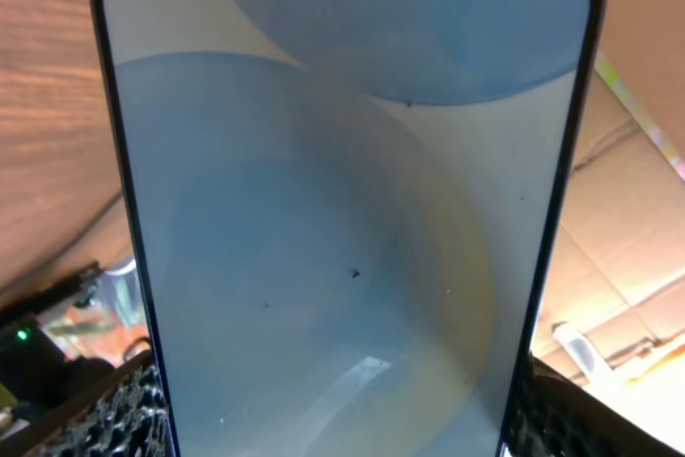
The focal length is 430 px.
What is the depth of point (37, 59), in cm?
21.5
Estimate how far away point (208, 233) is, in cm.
7.6
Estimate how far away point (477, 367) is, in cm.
8.3
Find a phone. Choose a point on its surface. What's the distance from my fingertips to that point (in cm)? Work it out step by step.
Where the fingertips would meet: at (341, 372), depth ≈ 9.5 cm
Phone: at (346, 117), depth ≈ 6.9 cm
Ahead = object depth − fingertip depth = 6.9 − 9.5 = -2.6 cm
Right of the fingertips ≈ 0.1 cm
Down from the fingertips ≈ -5.1 cm
Total distance = √(ahead² + right² + down²) = √((-2.6)² + 0.1² + (-5.1)²) = 5.7 cm
